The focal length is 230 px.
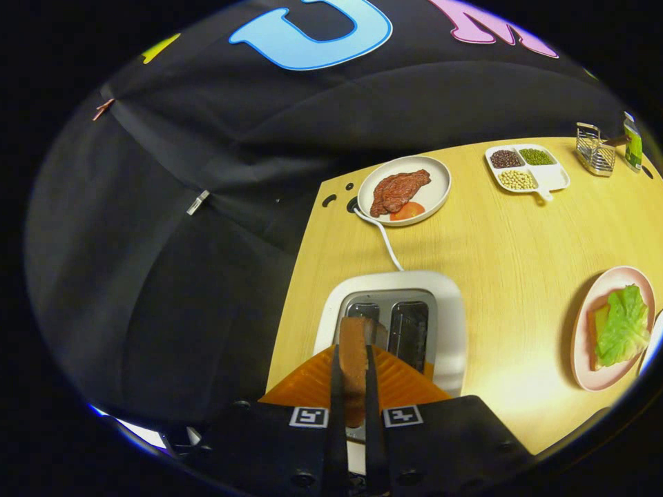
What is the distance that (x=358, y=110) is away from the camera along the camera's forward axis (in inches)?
17.50

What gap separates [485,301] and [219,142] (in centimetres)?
79.8

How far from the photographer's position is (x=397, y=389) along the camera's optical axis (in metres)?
0.081

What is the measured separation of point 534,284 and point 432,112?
18.52 inches

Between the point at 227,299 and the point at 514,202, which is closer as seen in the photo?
the point at 514,202

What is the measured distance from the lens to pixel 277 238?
2.896 ft

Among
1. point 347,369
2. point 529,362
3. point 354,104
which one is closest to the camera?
point 347,369

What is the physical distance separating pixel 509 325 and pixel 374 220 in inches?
12.57

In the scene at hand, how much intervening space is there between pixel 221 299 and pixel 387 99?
2.596ft

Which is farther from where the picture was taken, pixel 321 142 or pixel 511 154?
pixel 321 142

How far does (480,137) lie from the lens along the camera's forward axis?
414mm

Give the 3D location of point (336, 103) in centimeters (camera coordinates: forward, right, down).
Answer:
(43.4, 0.0, -39.8)

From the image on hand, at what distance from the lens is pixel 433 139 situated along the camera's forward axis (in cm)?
47.2

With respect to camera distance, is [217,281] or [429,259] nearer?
[429,259]

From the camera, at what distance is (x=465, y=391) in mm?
197

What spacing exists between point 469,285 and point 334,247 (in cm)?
28.4

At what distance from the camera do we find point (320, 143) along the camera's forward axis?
56.4 centimetres

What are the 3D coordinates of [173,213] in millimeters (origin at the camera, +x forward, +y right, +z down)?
(598, -519, -134)

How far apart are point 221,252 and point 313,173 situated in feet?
1.392

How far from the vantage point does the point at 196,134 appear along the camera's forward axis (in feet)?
1.743

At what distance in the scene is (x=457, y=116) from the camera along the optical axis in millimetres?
386

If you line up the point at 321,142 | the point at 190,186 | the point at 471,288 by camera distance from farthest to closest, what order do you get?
1. the point at 190,186
2. the point at 321,142
3. the point at 471,288

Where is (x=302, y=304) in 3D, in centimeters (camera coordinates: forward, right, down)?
(44.5, -6.1, 12.8)
